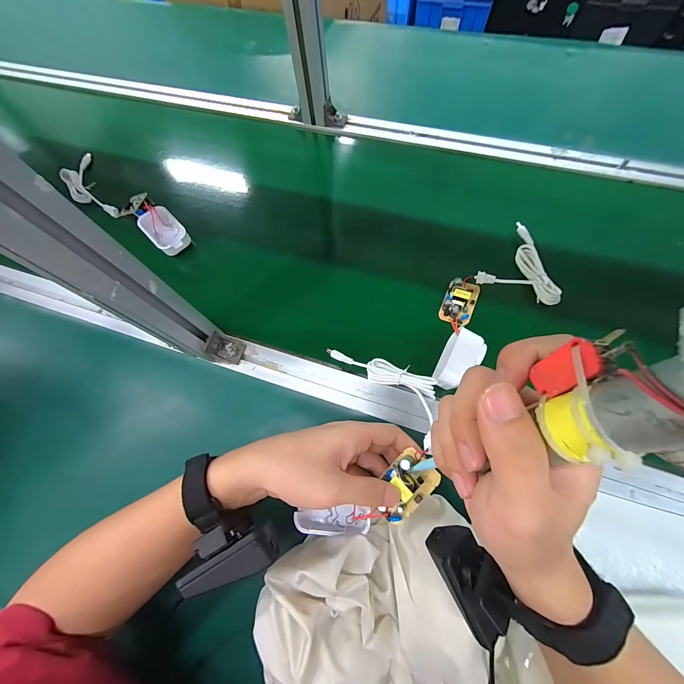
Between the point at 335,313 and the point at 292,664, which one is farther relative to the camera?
the point at 335,313

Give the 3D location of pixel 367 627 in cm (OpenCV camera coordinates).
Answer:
(2.1, 23.6, 24.1)

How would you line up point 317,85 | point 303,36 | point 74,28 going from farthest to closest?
1. point 74,28
2. point 317,85
3. point 303,36

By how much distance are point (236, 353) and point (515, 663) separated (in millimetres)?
390

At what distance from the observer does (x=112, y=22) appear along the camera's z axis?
2.915ft

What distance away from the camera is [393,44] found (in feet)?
2.02

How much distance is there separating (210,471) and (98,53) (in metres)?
1.32

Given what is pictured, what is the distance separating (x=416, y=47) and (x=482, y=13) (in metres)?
1.84

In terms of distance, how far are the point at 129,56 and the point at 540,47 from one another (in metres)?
1.17

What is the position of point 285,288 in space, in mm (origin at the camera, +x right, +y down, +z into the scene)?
(-88, -83, 455)

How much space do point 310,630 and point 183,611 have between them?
5.92 inches

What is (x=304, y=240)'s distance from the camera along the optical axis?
46.6 centimetres

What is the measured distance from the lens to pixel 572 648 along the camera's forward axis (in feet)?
0.50

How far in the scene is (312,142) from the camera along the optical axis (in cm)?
54.3

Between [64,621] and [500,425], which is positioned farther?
[64,621]

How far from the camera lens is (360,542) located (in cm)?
25.6

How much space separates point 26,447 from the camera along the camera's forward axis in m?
0.39

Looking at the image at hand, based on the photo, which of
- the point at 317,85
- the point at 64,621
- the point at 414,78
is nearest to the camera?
the point at 64,621

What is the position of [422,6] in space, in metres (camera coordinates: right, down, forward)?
(0.488, -2.026, 1.757)

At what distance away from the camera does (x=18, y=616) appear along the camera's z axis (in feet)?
0.70

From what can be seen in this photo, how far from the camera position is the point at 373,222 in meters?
0.49

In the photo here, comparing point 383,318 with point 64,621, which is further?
point 383,318

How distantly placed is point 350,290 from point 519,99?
1.710 ft
